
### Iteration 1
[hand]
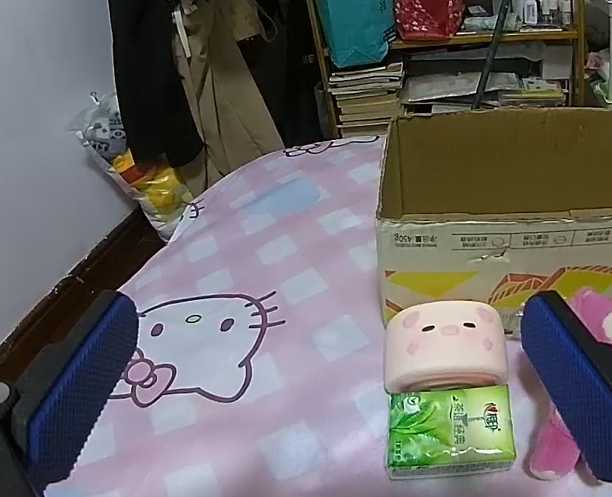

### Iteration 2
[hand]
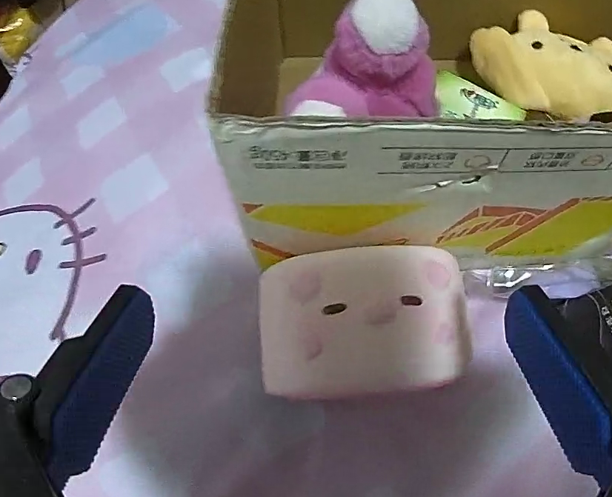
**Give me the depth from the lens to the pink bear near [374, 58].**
12.3cm

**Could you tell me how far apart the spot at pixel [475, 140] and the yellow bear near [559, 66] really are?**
14.0cm

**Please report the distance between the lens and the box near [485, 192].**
13.6cm

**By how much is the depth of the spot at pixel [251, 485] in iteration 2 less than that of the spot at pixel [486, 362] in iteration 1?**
8.6cm

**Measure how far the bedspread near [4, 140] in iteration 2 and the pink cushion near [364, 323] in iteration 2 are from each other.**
31.0cm

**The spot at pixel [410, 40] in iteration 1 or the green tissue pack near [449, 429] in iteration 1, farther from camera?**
the spot at pixel [410, 40] in iteration 1

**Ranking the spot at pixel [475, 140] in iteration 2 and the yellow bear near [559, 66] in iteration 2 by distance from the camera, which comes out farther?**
the yellow bear near [559, 66] in iteration 2

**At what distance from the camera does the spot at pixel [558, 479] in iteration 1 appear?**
21.8cm

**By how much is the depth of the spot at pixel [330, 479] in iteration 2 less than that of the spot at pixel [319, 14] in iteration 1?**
84.7cm

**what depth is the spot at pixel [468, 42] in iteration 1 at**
97.0cm

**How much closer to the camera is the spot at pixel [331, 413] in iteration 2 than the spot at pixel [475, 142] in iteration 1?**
18.0cm

